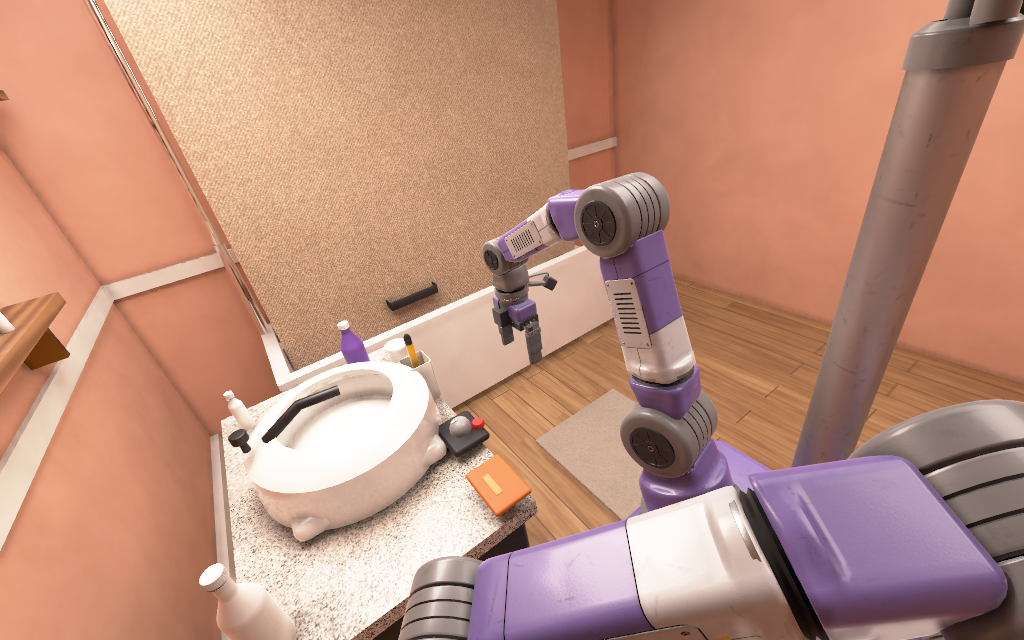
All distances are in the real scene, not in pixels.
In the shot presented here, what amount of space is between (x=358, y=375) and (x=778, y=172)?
2590 millimetres

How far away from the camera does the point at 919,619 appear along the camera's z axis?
0.164m

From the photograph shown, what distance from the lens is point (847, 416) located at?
1.455 feet

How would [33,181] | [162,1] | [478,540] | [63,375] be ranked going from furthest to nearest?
[33,181] > [162,1] > [63,375] > [478,540]

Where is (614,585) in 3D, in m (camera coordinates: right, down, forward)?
(0.052, 0.135, 0.212)

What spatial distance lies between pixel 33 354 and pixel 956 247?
351.7 cm

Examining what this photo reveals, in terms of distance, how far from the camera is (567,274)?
8.158ft

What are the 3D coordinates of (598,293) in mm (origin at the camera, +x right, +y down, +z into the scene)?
(563, -173, 2710)

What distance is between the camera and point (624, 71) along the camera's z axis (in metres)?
3.009

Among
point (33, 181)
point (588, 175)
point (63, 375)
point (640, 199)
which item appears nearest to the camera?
point (640, 199)

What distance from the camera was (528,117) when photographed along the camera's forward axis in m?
2.321

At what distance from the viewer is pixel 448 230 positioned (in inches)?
89.76

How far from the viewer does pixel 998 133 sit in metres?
1.722

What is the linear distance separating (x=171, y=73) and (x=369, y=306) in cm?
115.7

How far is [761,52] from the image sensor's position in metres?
2.282

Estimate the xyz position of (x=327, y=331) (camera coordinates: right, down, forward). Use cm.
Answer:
(-92.7, 5.8, 209.0)

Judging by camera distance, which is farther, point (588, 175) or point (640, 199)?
point (588, 175)

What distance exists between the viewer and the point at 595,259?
2.582 m

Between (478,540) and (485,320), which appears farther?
(485,320)

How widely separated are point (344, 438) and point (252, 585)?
1.356ft

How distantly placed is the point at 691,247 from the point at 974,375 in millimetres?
1649

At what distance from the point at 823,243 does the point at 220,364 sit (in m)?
3.459

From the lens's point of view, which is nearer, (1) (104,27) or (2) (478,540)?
(2) (478,540)
